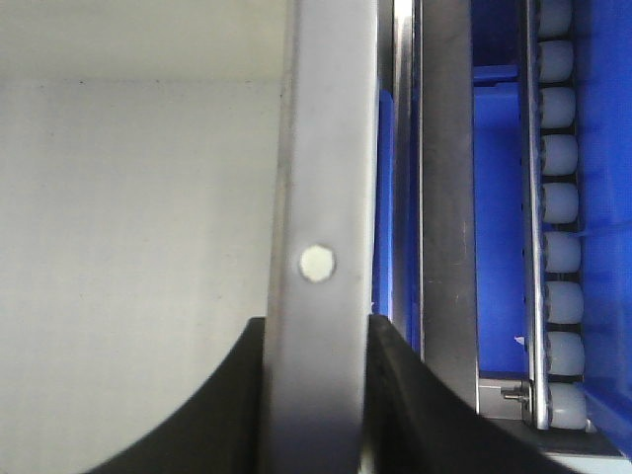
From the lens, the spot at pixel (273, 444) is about 9 centimeters away.
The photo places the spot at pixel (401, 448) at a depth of 8 centimeters.
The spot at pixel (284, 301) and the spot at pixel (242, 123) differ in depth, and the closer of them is the spot at pixel (284, 301).
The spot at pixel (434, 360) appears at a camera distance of 30 centimeters.
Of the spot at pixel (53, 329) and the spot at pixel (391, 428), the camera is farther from the spot at pixel (53, 329).
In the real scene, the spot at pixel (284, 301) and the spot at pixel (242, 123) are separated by 24 centimeters, point to point.
